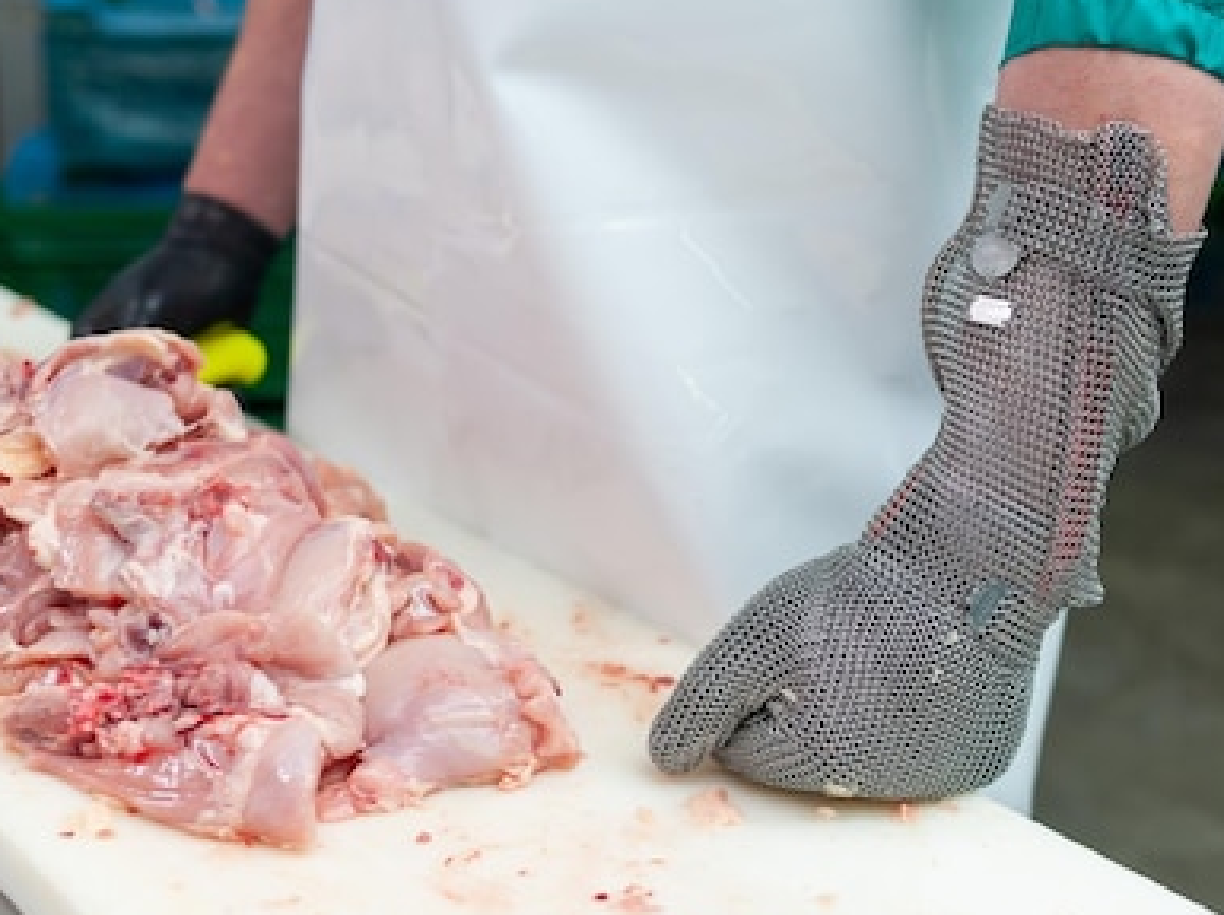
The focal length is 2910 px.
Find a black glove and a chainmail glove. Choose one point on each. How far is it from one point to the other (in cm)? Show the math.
Black glove: at (189, 274), depth ≈ 169.4 cm
Chainmail glove: at (974, 503), depth ≈ 131.7 cm
Gap in the image plane ≈ 43.5 cm
Depth gap = 169.4 - 131.7 = 37.7 cm
Distance = √(gap in the image plane² + depth gap²) = √(43.5² + 37.7²) = 57.6 cm
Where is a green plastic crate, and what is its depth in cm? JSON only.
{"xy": [90, 262], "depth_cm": 213.1}
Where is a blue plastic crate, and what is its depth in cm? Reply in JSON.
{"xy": [144, 39], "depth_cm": 287.3}
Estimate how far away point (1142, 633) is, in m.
2.75
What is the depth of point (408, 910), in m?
1.25
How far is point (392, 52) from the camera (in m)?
1.52
